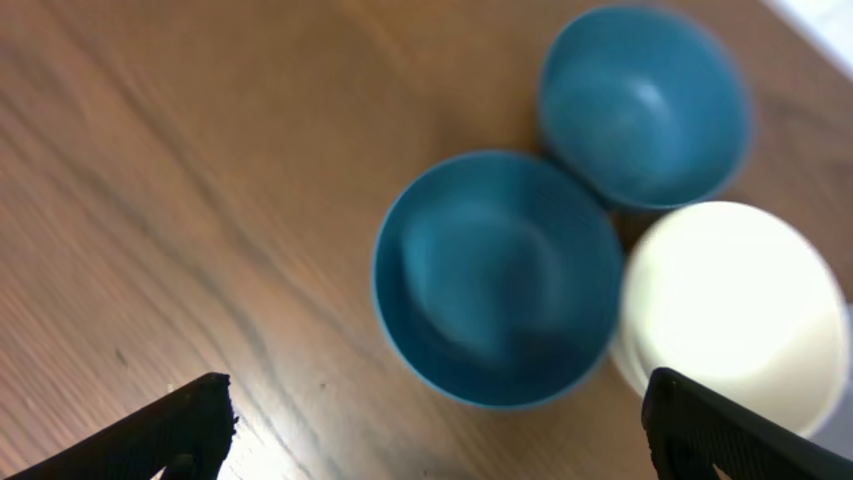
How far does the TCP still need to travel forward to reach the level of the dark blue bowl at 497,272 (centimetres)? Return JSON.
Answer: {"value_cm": 22.8}
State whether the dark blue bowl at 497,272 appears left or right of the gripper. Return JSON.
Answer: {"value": "right"}
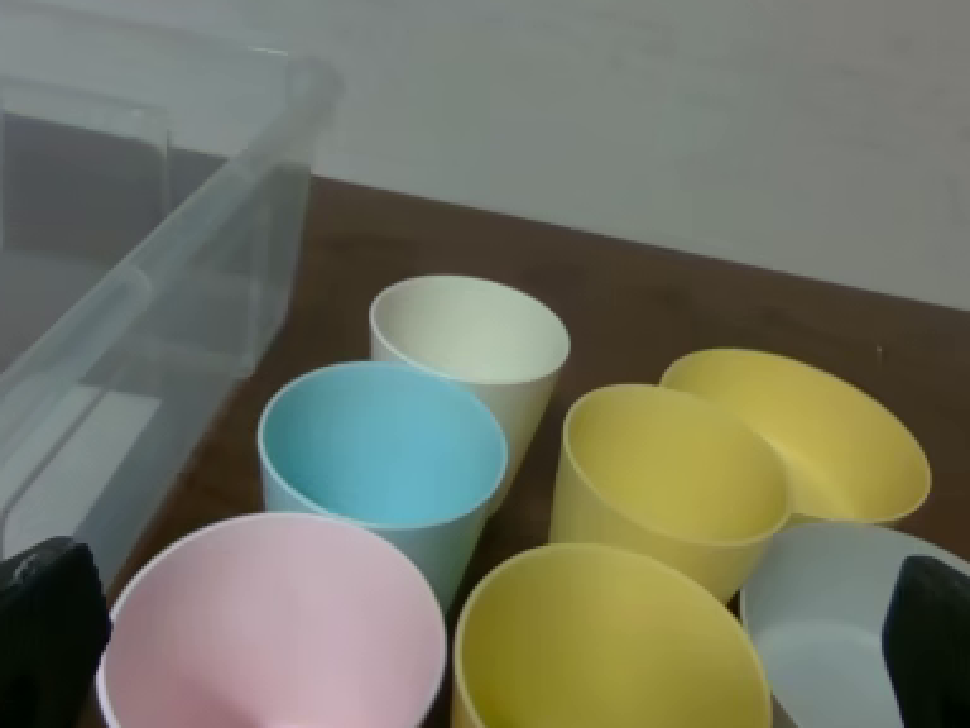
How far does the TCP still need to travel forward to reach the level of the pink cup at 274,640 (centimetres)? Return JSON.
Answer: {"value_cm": 10.1}
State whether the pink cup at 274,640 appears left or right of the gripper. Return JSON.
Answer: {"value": "left"}
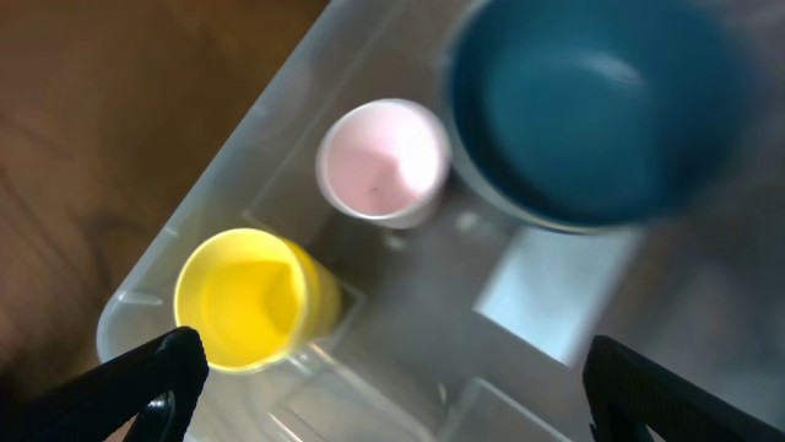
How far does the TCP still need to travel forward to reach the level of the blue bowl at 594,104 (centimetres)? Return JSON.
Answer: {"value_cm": 23.0}
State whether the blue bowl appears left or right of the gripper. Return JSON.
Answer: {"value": "right"}
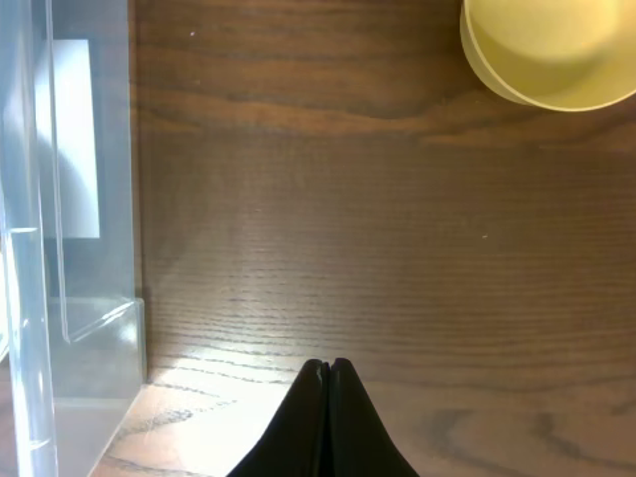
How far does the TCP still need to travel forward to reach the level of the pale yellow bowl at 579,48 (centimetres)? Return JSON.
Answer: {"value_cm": 21.9}
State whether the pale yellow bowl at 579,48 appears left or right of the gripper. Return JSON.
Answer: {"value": "right"}
